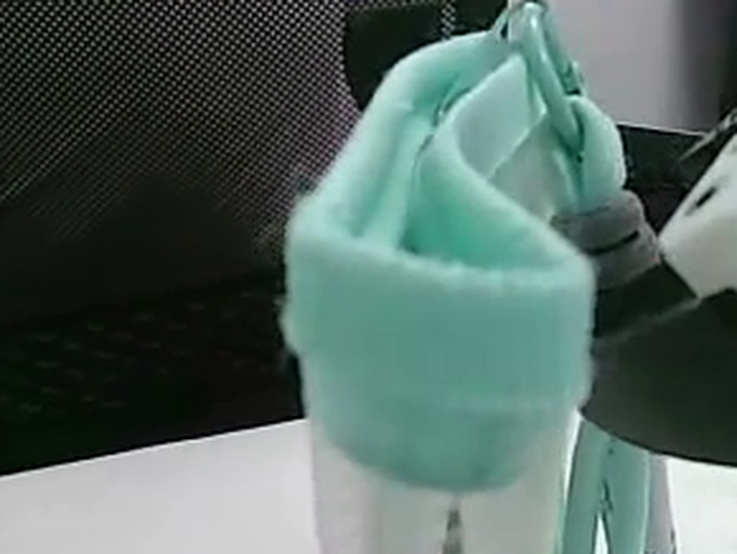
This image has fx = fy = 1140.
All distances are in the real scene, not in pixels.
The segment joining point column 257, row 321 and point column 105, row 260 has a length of 0.103 m.
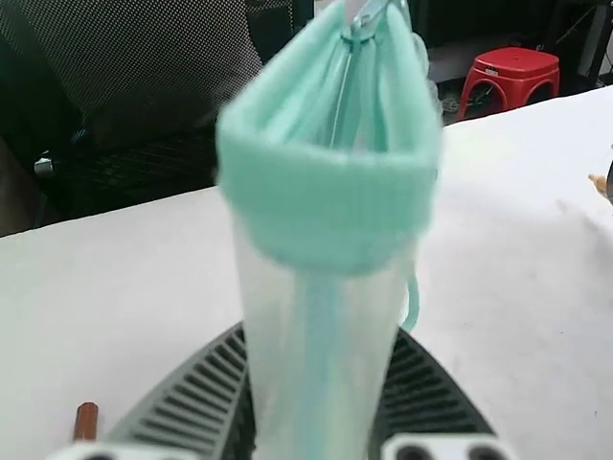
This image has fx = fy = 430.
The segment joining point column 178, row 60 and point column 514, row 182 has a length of 0.500 m.
